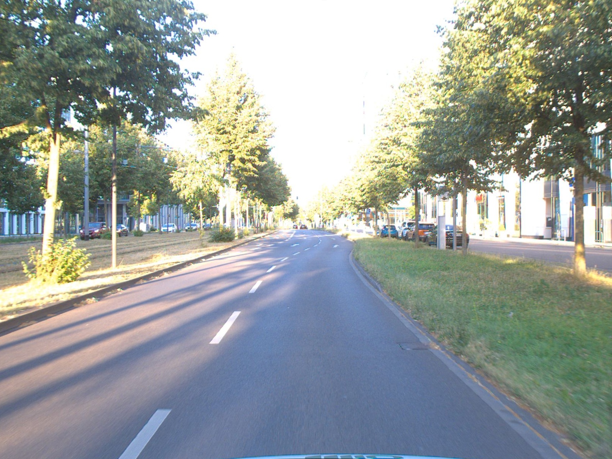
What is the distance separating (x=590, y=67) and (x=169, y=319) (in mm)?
9858

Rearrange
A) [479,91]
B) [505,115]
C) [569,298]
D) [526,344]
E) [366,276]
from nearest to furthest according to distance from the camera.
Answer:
[526,344] → [569,298] → [479,91] → [505,115] → [366,276]

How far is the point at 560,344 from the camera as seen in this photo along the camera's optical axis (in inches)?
281

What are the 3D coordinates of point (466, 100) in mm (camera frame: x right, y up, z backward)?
(3430, 2636, -13106)

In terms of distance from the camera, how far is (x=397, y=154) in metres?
31.1

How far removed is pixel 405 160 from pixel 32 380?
86.6ft

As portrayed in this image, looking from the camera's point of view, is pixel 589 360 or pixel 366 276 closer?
pixel 589 360

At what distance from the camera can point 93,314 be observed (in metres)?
10.5

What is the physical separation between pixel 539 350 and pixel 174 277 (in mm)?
12655

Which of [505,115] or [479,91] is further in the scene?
[505,115]

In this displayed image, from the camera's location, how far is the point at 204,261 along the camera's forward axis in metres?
25.2

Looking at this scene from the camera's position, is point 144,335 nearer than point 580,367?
No

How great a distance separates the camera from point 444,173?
83.9 feet

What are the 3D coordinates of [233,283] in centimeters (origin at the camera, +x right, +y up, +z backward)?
(-188, -133, -1606)

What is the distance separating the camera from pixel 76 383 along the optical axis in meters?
6.13

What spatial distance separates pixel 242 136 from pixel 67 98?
1109 inches

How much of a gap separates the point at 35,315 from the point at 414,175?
24.0 metres

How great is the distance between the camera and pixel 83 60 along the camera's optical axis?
40.7 feet

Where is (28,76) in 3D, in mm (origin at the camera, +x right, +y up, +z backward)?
(-5905, 3108, -13304)

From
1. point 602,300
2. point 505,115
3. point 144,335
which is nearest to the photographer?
point 144,335

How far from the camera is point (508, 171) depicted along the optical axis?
15.3 m

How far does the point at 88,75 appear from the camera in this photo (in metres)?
12.4

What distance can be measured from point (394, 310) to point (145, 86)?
7.15m
